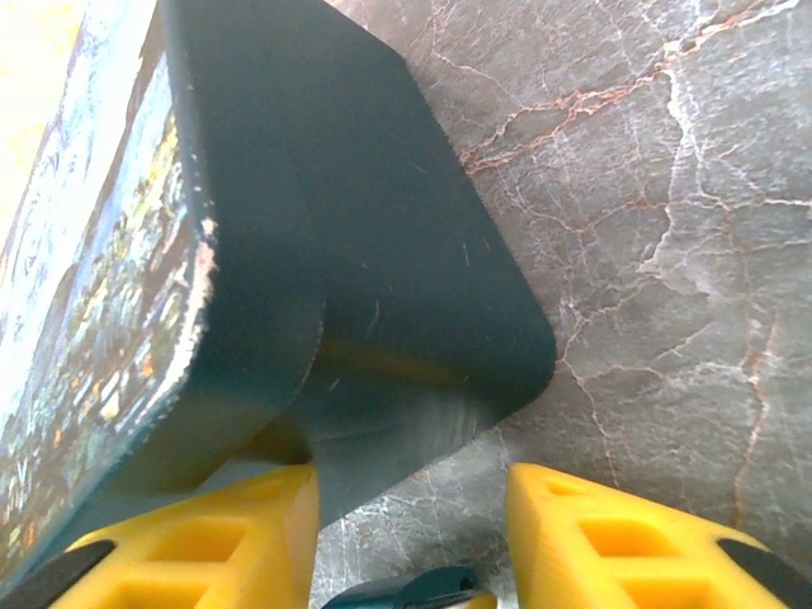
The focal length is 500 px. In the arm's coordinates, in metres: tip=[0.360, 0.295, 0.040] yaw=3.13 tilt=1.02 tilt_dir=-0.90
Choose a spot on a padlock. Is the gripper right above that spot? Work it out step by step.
Padlock: at (412, 590)
Where the gripper would land: (413, 486)
Gap right in the picture ≈ -0.002 m
Gap up in the picture ≈ -0.018 m
Picture right, in the arm's axes = (cos(yaw), sin(yaw)) = (cos(3.13), sin(3.13)) = (-1.000, 0.012)
Picture up, in the arm's axes = (-sin(yaw), cos(yaw)) = (-0.012, -1.000)
Move = gap right × picture right + gap up × picture up = -0.002 × (-1.000, 0.012) + (-0.018) × (-0.012, -1.000) = (0.002, 0.018) m
Goal = tip + move = (0.360, 0.295) + (0.002, 0.018) = (0.362, 0.313) m
Distance to move = √(0.002² + 0.018²) = 0.018 m
Lined up (within 0.02 m)? 0.018 < 0.02, so yes
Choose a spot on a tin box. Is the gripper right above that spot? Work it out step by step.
Tin box: at (344, 242)
Where the gripper would land: (413, 486)
Gap right in the picture ≈ 0.021 m (measured in the arm's xy plane; from this camera angle, the point appears left of the landing spot)
Gap up in the picture ≈ 0.034 m
Picture right, in the arm's axes = (cos(yaw), sin(yaw)) = (cos(3.13), sin(3.13)) = (-1.000, 0.012)
Picture up, in the arm's axes = (-sin(yaw), cos(yaw)) = (-0.012, -1.000)
Move = gap right × picture right + gap up × picture up = 0.021 × (-1.000, 0.012) + 0.034 × (-0.012, -1.000) = (-0.021, -0.034) m
Goal = tip + move = (0.360, 0.295) + (-0.021, -0.034) = (0.339, 0.261) m
Distance to move = √((-0.021)² + (-0.034)²) = 0.040 m
Lined up (within 0.02 m)? 0.040 ≥ 0.02, so no
